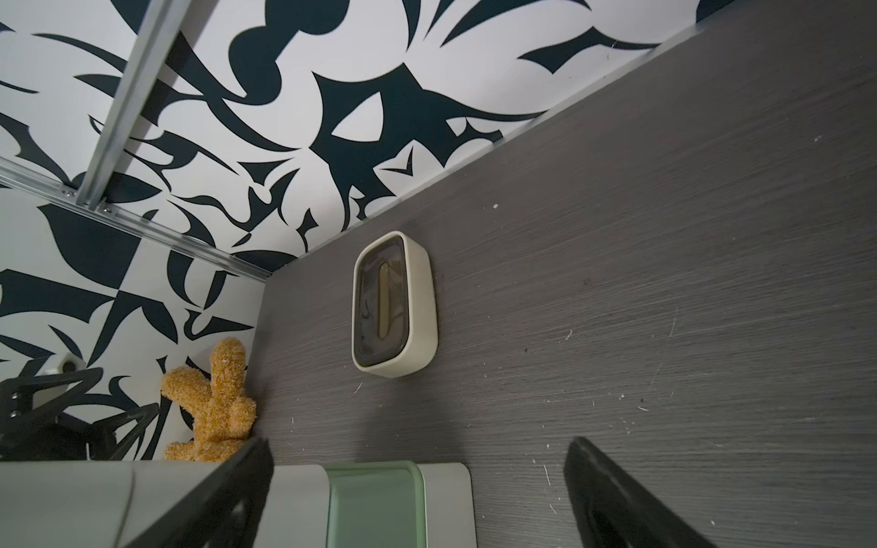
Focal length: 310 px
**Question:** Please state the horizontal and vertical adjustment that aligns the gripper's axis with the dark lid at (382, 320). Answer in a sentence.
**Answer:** The gripper should go 6.2 cm left and 16.4 cm down.

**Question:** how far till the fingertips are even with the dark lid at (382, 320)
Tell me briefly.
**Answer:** 30.9 cm ahead.

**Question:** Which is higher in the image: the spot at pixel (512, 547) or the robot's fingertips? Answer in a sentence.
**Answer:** In the image, the robot's fingertips appear higher than the spot at pixel (512, 547).

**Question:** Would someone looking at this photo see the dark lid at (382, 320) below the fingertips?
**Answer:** No.

